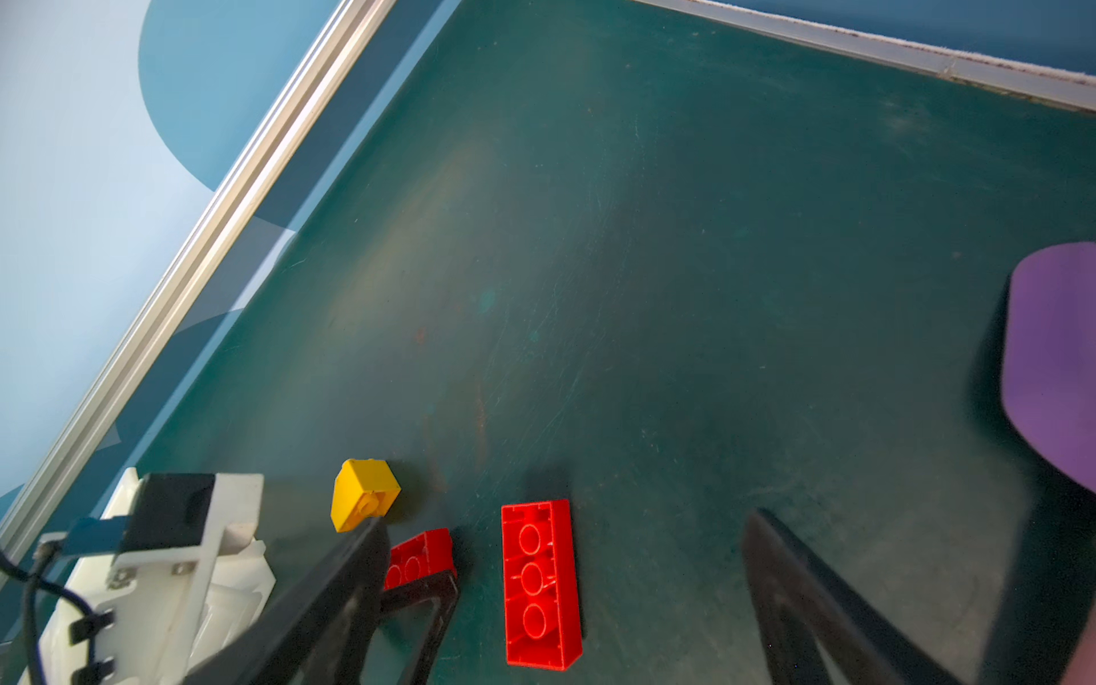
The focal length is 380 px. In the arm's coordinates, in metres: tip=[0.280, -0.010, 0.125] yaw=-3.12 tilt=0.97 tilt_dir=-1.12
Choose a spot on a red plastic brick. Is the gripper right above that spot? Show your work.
Red plastic brick: at (538, 546)
Going straight down, the gripper lands at: (666, 510)
Offset right in the image ≈ -0.060 m
Offset up in the image ≈ -0.017 m
Image right, in the arm's axes = (cos(yaw), sin(yaw)) = (cos(-3.12), sin(-3.12)) = (-1.000, -0.022)
Image up, in the arm's axes = (-sin(yaw), cos(yaw)) = (0.022, -1.000)
Move = offset right · image right + offset up · image up = -0.060 · (-1.000, -0.022) + (-0.017) · (0.022, -1.000) = (0.060, 0.018) m
Goal = tip + move = (0.280, -0.010) + (0.060, 0.018) = (0.340, 0.008) m
Length of the move = √(0.060² + 0.018²) = 0.063 m
Lined up (within 0.02 m)? 0.063 ≥ 0.02, so no
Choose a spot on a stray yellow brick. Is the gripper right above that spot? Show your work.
Stray yellow brick: at (367, 488)
Going straight down, the gripper lands at: (666, 510)
Offset right in the image ≈ -0.192 m
Offset up in the image ≈ 0.008 m
Image right, in the arm's axes = (cos(yaw), sin(yaw)) = (cos(-3.12), sin(-3.12)) = (-1.000, -0.022)
Image up, in the arm's axes = (-sin(yaw), cos(yaw)) = (0.022, -1.000)
Move = offset right · image right + offset up · image up = -0.192 · (-1.000, -0.022) + 0.008 · (0.022, -1.000) = (0.192, -0.004) m
Goal = tip + move = (0.280, -0.010) + (0.192, -0.004) = (0.472, -0.014) m
Length of the move = √(0.192² + (-0.004)²) = 0.192 m
Lined up (within 0.02 m)? 0.192 ≥ 0.02, so no
